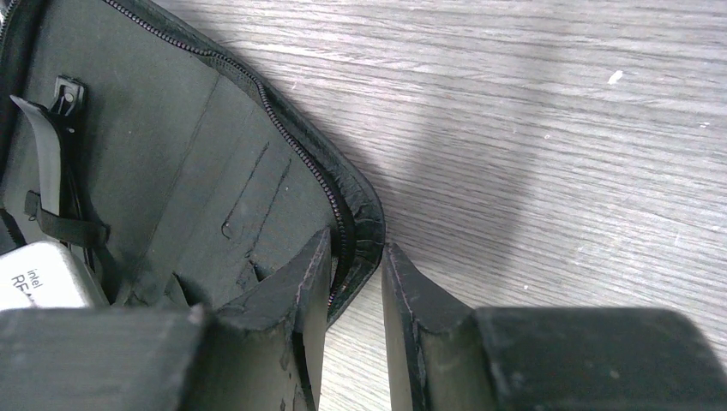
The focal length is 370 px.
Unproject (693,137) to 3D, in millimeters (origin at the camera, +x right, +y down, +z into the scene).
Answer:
(94, -20, 105)

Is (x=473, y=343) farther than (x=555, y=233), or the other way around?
(x=555, y=233)

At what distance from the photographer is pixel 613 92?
11.0cm

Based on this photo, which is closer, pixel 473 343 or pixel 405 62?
pixel 473 343

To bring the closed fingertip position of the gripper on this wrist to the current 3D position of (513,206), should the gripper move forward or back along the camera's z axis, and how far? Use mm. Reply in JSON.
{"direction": "back", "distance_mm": 20}

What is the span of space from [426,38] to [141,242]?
18.8 cm

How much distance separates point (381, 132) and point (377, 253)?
1.90 inches

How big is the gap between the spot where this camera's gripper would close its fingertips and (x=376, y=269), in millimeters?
15

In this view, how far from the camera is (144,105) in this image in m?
0.186

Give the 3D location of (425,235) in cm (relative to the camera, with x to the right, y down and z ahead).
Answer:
(2.3, 1.1, 14.5)

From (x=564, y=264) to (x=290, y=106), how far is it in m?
0.120

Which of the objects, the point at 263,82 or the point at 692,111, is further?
the point at 263,82

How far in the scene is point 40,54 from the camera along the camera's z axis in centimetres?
20.9

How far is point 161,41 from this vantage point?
17.4cm

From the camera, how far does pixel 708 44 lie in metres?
0.099

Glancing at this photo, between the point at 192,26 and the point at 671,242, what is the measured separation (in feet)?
0.679

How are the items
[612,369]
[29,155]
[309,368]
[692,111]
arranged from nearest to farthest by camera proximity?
1. [612,369]
2. [309,368]
3. [692,111]
4. [29,155]

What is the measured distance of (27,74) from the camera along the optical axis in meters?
0.214

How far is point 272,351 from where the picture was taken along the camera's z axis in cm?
5.3

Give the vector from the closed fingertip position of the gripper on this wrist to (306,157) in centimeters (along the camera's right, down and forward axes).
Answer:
(-2.1, -3.7, 0.2)

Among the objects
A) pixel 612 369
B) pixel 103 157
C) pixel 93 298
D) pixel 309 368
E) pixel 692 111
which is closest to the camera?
pixel 612 369

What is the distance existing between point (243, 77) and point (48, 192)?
0.469ft

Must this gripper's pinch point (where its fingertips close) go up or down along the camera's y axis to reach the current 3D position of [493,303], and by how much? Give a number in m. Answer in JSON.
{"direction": "down", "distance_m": 0.020}

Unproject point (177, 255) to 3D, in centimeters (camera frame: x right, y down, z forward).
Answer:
(-10.3, 2.7, 20.2)

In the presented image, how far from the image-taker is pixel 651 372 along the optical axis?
1.21 inches

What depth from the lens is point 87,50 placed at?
194 mm

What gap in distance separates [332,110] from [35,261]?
0.155 metres
